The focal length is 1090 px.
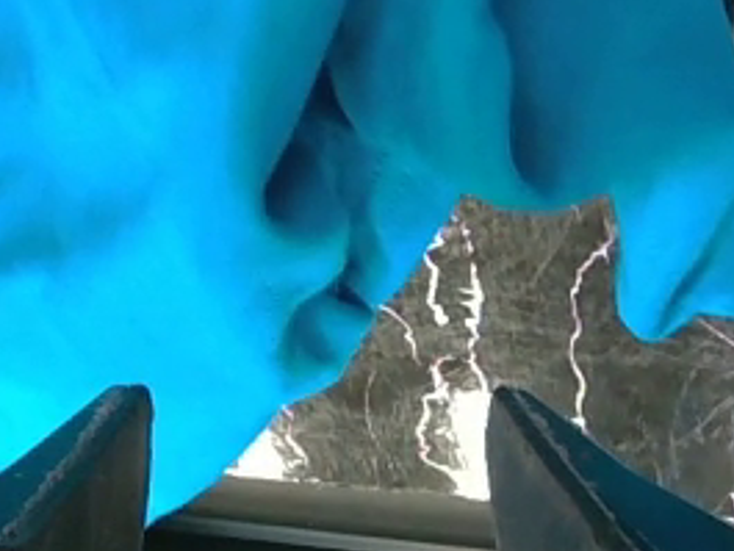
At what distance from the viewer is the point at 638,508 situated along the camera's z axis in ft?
0.332

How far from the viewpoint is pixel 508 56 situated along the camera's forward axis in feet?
0.566

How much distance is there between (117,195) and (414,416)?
0.130 m

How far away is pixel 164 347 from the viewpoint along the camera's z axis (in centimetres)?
23.1

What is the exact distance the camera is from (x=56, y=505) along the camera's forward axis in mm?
100

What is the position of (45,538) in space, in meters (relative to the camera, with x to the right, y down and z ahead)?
(-0.029, 0.023, 0.095)

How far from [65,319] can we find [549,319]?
0.119 meters

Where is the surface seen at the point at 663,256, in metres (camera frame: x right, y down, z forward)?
(0.055, -0.004, 0.203)

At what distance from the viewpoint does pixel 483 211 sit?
26.6cm

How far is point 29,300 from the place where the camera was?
0.790ft

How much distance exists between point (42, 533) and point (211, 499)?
280 mm

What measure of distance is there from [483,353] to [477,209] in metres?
0.044

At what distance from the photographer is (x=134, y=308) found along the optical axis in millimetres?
226

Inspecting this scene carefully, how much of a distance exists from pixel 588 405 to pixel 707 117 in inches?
4.89

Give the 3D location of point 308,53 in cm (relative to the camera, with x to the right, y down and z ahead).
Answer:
(-0.9, -3.5, 17.1)

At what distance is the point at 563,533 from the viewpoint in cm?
10.6

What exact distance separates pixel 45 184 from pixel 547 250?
0.390 ft

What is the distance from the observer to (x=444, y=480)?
32.2 centimetres
